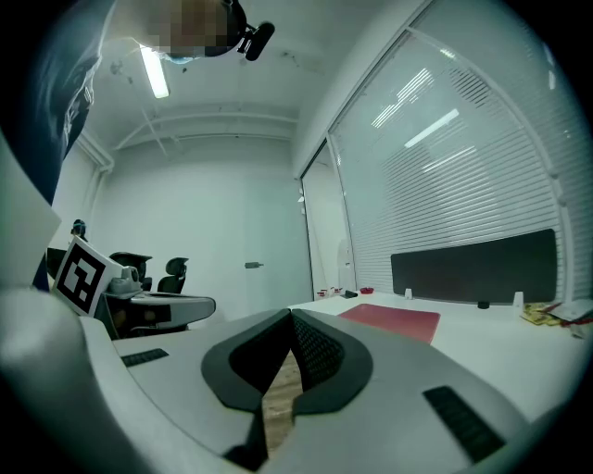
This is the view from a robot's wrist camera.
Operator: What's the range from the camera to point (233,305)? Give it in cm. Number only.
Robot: 170
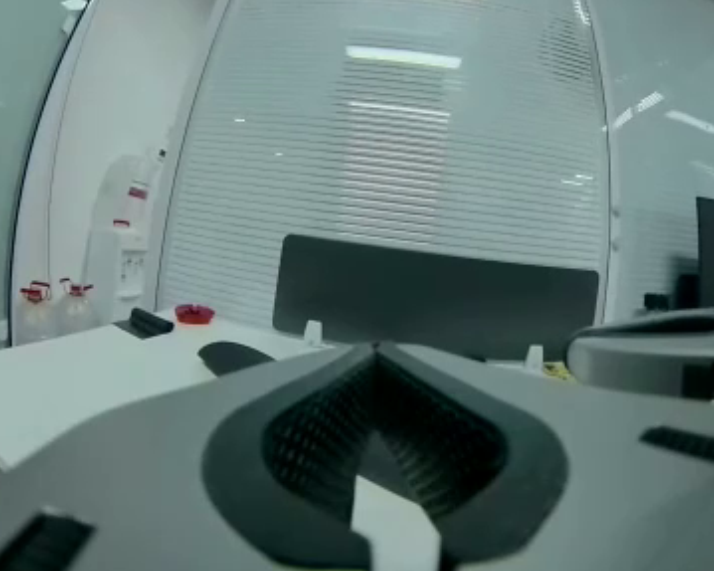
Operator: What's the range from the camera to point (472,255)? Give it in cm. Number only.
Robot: 73
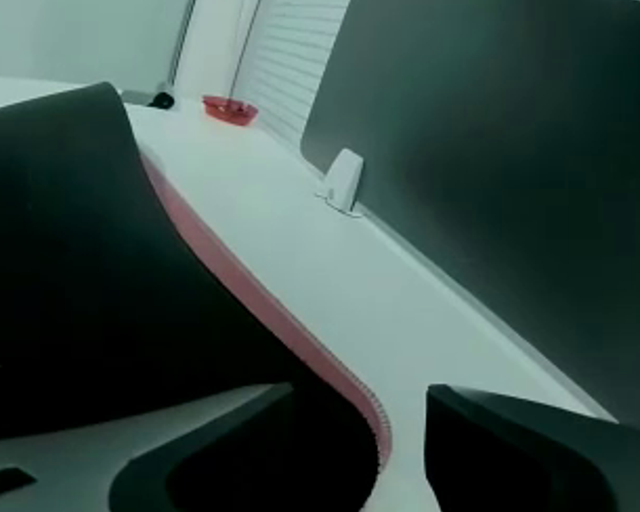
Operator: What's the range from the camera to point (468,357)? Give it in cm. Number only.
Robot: 18
